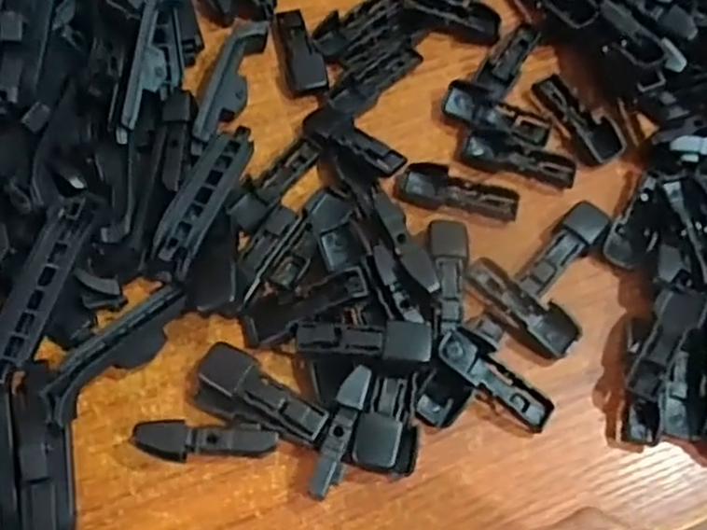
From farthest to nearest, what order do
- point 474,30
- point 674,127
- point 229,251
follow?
point 474,30 → point 674,127 → point 229,251

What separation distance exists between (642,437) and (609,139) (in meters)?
0.137

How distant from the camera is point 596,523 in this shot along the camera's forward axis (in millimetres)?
205

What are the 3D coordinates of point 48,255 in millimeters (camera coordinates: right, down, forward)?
(-115, -4, 270)

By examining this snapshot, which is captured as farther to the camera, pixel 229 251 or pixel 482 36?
pixel 482 36

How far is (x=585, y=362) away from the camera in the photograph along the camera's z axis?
28.8cm

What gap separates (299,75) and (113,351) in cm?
15.1

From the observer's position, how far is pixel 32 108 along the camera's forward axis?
0.900ft

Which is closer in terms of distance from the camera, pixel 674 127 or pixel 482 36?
pixel 674 127

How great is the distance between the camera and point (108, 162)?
0.297 meters

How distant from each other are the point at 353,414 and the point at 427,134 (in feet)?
0.459

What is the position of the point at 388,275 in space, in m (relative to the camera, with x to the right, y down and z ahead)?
(0.014, 0.004, 0.282)

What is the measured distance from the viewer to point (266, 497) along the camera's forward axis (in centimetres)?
26.0

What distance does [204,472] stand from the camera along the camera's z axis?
0.864 feet

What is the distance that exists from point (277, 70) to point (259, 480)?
0.624ft

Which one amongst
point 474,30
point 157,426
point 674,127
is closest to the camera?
point 157,426

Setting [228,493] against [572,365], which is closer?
[228,493]

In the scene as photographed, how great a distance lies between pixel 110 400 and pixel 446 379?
5.08 inches

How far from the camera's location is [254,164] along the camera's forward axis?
32.0 centimetres

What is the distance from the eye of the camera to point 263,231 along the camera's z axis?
0.293 m

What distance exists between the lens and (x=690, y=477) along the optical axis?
10.69 inches

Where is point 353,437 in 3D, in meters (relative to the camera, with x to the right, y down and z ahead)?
(0.000, 0.062, 0.257)

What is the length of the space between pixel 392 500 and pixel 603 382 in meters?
0.097
